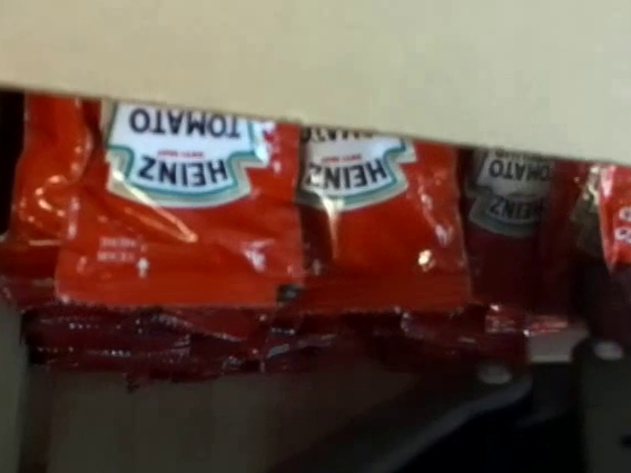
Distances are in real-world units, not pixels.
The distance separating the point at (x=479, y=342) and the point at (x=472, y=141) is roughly 9.3 centimetres.
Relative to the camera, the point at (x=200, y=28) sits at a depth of 12.7 centimetres.
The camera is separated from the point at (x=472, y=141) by 13.3 centimetres.
